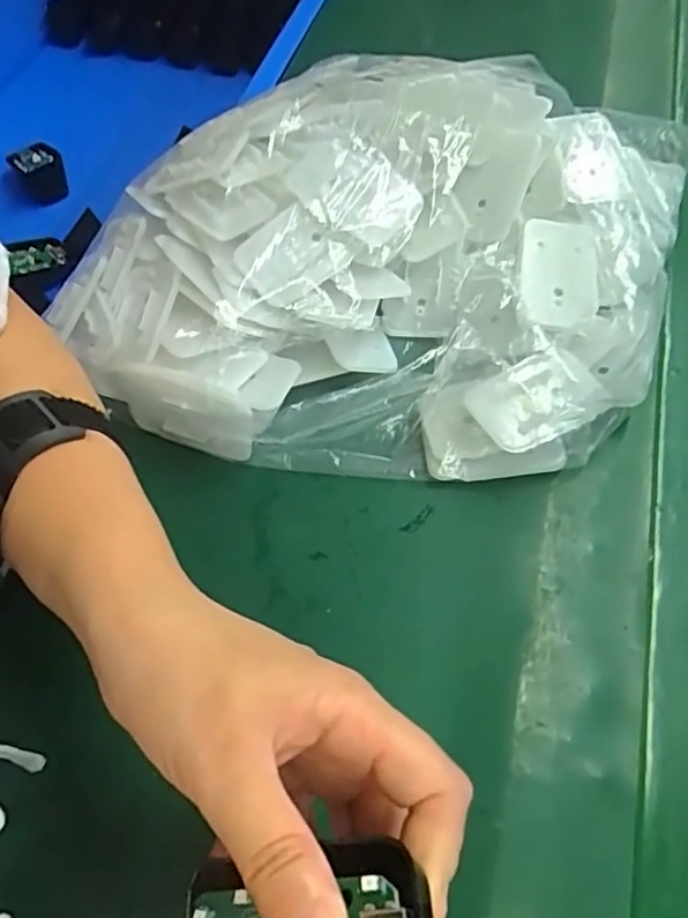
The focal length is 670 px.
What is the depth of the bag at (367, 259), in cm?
37.2
